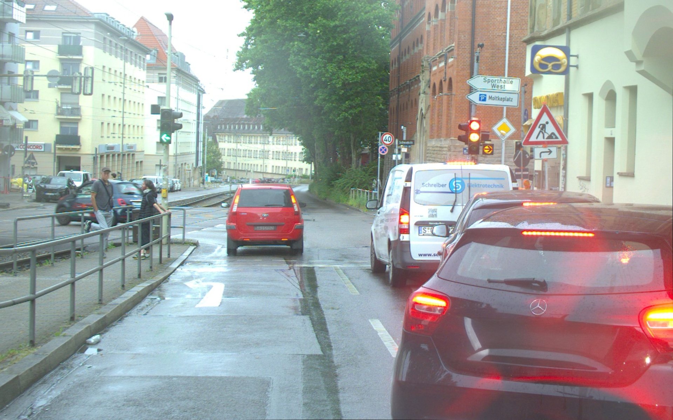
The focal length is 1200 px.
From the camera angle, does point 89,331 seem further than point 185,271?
No

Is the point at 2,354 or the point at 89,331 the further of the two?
the point at 89,331

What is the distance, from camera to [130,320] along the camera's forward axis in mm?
13335

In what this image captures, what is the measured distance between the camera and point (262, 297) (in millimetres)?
16266

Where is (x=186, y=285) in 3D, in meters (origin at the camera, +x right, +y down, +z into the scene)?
(-2.19, 1.17, 17.73)

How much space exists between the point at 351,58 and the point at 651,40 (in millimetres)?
57474

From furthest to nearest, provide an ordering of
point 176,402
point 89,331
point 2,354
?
point 89,331 > point 2,354 > point 176,402

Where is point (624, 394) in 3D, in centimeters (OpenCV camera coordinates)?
(131, 85, 542)

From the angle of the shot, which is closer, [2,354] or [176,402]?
[176,402]

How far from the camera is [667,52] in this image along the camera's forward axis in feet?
66.4

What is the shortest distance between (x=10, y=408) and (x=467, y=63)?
157ft

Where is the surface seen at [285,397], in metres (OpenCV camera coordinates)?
(-0.34, 1.35, 8.48)

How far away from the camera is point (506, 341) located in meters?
5.72

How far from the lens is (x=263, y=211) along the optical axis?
82.0ft

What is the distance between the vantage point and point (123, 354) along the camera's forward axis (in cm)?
1057

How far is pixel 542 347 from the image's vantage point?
5.59 metres

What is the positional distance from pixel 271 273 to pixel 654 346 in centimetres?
1511

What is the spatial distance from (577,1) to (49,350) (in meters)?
22.5

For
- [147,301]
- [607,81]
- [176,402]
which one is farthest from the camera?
[607,81]

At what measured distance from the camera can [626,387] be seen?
214 inches

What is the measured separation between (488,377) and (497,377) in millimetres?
46

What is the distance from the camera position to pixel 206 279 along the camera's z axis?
19387 mm

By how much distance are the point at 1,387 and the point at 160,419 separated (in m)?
1.17
